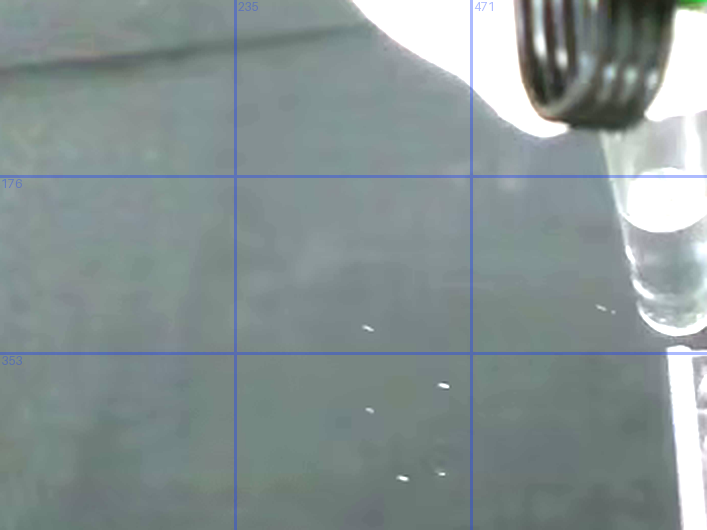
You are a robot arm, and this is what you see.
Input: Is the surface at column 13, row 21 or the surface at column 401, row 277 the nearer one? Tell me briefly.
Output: That would be the surface at column 401, row 277.
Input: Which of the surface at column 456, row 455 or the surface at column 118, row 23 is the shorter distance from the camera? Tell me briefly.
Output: Pretty sure it's the surface at column 456, row 455.
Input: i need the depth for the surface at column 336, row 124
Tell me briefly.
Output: Approximately 521 mm.
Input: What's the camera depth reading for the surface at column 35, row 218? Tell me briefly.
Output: It's about 531 mm away.
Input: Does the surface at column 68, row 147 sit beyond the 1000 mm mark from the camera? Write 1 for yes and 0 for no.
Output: 0
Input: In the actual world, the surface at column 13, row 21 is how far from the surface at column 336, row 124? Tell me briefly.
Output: Just about 181 mm.
